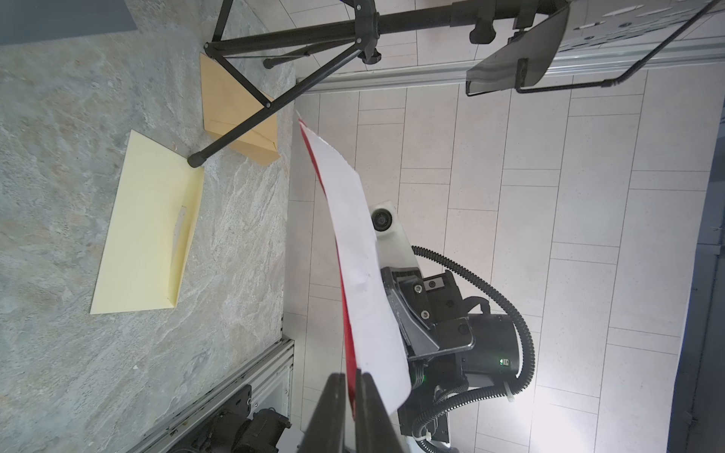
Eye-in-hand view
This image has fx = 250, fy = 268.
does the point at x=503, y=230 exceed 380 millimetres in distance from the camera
Yes

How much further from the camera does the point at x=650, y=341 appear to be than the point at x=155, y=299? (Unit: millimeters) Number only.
180

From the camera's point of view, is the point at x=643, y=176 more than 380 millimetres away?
Yes

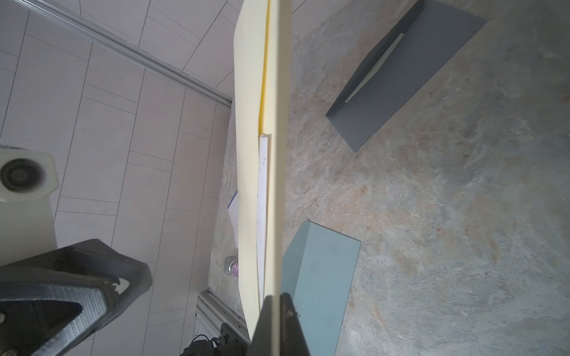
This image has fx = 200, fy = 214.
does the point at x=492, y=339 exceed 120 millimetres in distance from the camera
Yes

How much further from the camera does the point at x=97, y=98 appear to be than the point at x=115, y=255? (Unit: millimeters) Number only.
416

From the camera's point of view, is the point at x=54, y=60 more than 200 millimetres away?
Yes

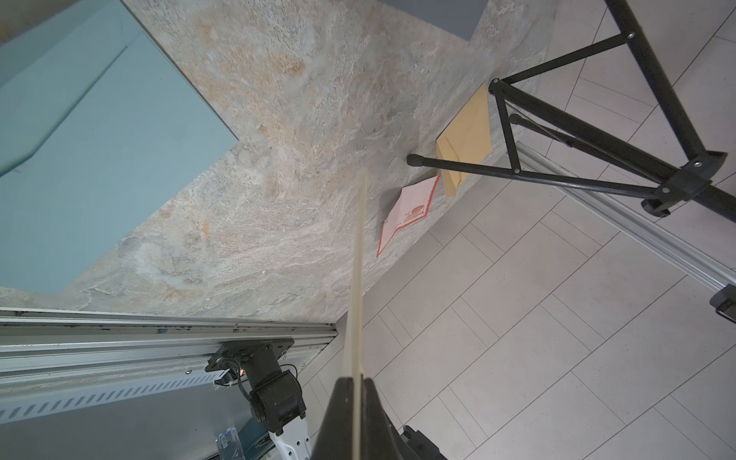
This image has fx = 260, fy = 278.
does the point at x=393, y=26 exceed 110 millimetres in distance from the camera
Yes

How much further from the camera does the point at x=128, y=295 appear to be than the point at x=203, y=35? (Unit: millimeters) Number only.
102

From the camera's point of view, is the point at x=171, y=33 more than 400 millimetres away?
No

